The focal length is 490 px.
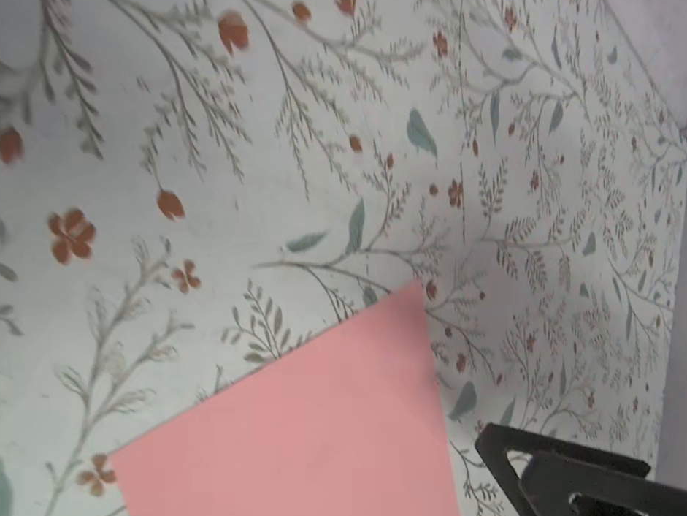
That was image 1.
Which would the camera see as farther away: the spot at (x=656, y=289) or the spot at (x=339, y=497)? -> the spot at (x=656, y=289)
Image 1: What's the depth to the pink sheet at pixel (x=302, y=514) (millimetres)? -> ~226 mm
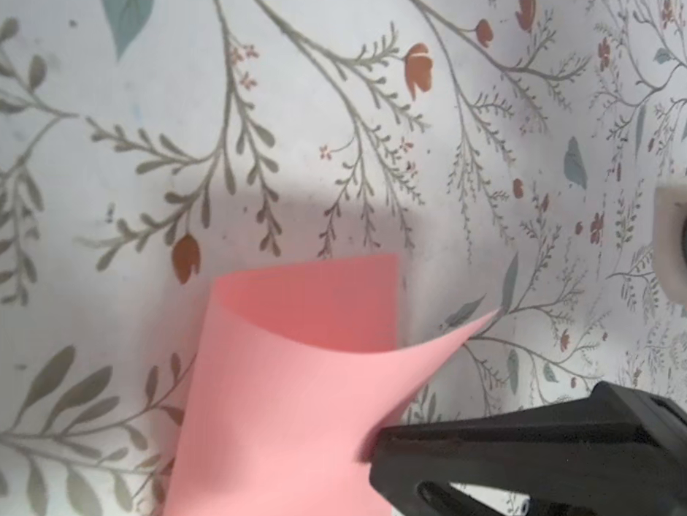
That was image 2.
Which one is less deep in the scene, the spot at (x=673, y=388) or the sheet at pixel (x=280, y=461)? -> the sheet at pixel (x=280, y=461)
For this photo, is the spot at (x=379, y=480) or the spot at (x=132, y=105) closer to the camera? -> the spot at (x=132, y=105)
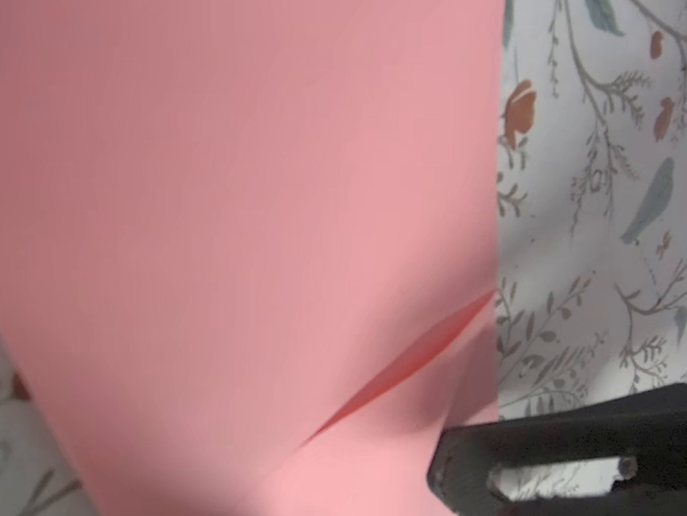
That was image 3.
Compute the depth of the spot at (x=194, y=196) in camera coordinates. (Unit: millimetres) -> ~66 mm
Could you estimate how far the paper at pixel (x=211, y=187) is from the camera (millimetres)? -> ~68 mm
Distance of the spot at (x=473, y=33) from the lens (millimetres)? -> ~100 mm
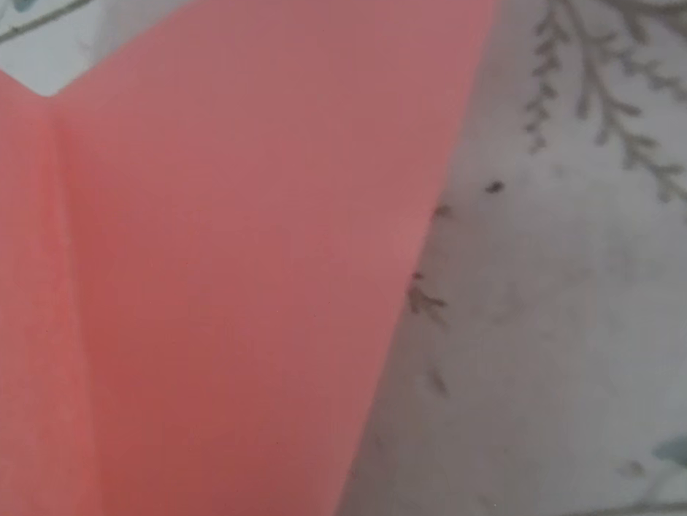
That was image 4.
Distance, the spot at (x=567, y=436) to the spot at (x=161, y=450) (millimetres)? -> ~77 mm
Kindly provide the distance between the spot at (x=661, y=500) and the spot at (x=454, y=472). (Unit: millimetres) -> ~29 mm
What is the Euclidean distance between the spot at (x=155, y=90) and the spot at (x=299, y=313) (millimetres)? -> ~52 mm
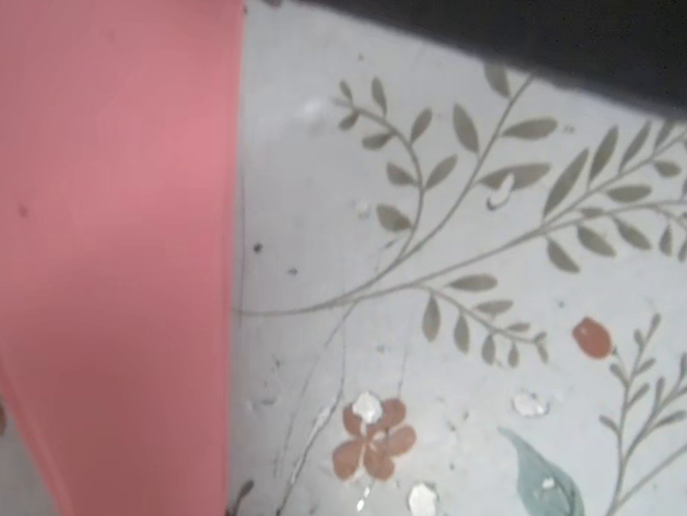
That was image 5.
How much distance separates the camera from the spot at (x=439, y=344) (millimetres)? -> ~97 mm
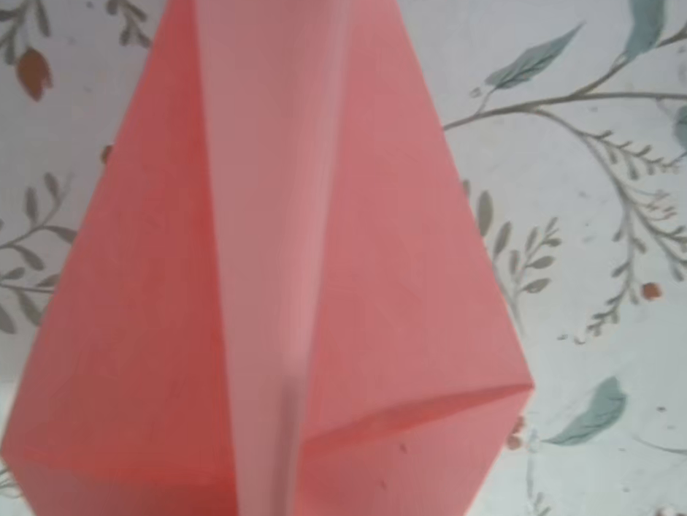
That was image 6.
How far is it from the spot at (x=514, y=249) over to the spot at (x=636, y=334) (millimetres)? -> ~48 mm
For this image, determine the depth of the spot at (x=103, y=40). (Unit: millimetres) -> ~118 mm
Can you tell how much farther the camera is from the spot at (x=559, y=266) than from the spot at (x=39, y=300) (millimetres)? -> ~37 mm
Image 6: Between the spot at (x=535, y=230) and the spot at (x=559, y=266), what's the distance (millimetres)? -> ~13 mm
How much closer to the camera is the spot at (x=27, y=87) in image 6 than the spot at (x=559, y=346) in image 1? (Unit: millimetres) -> 327 mm
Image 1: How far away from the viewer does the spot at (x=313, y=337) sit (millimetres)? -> ~235 mm
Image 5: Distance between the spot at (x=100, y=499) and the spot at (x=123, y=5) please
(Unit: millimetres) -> ~79 mm
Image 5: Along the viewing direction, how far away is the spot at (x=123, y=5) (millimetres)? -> ~78 mm
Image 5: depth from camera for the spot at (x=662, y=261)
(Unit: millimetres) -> ~110 mm
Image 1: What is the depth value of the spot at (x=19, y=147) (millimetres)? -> ~146 mm
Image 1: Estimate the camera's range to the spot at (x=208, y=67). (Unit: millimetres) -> ~199 mm
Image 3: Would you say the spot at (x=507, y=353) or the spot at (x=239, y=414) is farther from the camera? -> the spot at (x=507, y=353)
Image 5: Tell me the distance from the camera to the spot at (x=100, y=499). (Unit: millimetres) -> ~80 mm
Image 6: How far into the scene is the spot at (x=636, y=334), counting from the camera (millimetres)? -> ~163 mm
